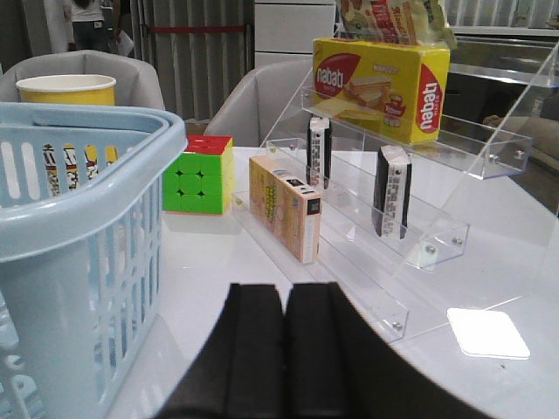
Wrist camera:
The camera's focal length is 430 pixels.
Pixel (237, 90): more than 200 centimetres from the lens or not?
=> no
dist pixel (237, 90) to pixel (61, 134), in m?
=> 0.74 metres
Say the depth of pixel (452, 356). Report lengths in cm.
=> 37 centimetres
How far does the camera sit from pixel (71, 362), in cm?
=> 25 centimetres
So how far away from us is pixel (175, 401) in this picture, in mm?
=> 72 millimetres
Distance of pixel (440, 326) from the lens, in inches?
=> 16 inches
